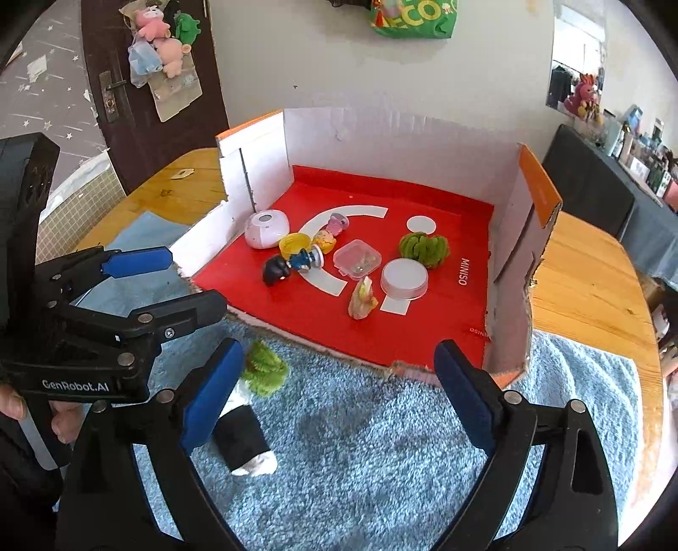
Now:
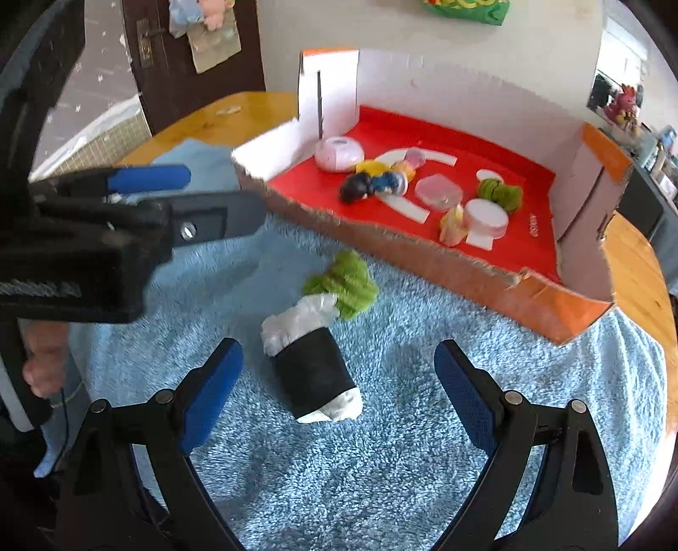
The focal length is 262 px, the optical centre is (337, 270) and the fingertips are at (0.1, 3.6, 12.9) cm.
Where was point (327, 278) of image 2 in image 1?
[243, 366]
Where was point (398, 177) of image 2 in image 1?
[314, 252]
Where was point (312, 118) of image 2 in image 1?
[241, 195]
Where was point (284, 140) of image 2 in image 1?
[214, 225]
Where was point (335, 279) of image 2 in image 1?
[248, 368]
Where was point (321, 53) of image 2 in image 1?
[239, 129]
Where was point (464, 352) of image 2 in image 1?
[366, 420]
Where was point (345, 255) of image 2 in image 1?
[254, 346]
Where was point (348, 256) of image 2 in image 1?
[256, 347]
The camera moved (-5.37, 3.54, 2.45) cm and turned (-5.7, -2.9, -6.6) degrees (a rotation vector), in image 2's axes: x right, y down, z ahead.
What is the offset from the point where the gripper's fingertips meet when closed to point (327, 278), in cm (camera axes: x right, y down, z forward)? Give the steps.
In image 1: (243, 366)
Lens distortion: too large to triangulate
Depth ≈ 13.9 cm
Right of the camera = (x − centre x) × depth / focal length = (327 − 337) × 13.9 / 262 = -0.5 cm
Down from the camera = (y − centre y) × depth / focal length = (278 − 270) × 13.9 / 262 = 0.4 cm
From the fingertips = (right, down, depth) − fingertips = (-0.5, 0.4, 13.9) − (0.1, 3.6, 12.9) = (-0.6, -3.2, 1.0) cm
Would the fingertips close on that exact spot? no
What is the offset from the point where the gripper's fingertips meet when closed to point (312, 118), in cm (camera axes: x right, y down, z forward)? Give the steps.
In image 1: (241, 195)
Lens distortion: too large to triangulate
Depth ≈ 23.6 cm
Right of the camera ≈ -2.6 cm
Down from the camera ≈ -15.6 cm
From the fingertips = (right, down, depth) − fingertips = (-2.6, -15.6, 23.6) − (0.1, 3.6, 12.9) = (-2.7, -19.2, 10.7) cm
Would the fingertips close on that exact spot? no
